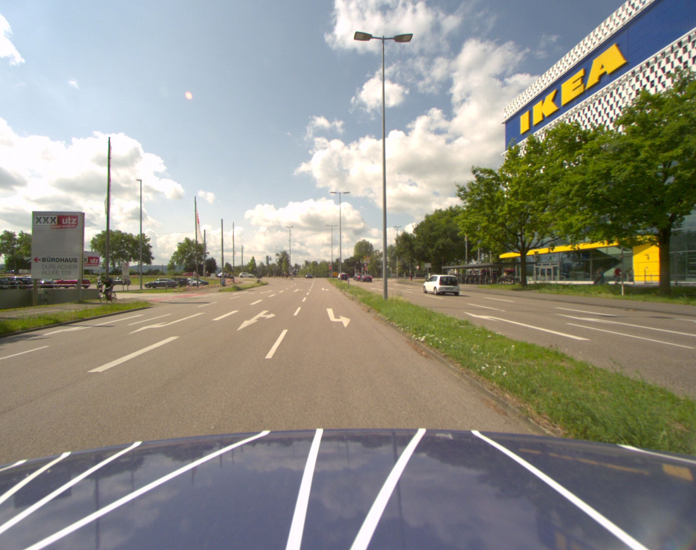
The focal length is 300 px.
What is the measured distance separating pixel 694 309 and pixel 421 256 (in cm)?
3771

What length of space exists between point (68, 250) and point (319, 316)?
17.2m

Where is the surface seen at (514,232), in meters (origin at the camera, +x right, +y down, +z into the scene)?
(16.50, -4.25, 32.38)

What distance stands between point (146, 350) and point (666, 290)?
26133mm

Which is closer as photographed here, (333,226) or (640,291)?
(640,291)

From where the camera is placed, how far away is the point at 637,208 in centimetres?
1818

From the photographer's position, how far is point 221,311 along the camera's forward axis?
14.3 metres

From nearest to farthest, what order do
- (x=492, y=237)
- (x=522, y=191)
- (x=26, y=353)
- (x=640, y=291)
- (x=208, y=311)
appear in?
1. (x=26, y=353)
2. (x=208, y=311)
3. (x=640, y=291)
4. (x=522, y=191)
5. (x=492, y=237)

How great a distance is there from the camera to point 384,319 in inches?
375

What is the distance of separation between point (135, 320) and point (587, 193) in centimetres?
2393

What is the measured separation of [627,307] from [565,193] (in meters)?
7.09

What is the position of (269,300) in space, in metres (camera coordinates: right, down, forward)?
(-5.41, 1.70, 19.89)

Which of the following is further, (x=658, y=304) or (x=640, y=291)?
(x=640, y=291)

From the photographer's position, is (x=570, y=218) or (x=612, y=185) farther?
(x=570, y=218)

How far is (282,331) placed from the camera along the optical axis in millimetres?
8860

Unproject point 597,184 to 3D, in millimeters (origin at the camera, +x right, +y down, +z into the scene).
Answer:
(13331, -4877, 17828)

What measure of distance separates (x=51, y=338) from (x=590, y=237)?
27596 millimetres

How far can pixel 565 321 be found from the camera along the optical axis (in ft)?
36.8

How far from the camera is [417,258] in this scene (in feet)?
182

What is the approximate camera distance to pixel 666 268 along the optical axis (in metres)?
19.3

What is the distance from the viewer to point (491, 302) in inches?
705

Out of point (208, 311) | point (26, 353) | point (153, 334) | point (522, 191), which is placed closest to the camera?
point (26, 353)

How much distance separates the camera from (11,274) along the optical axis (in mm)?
65368
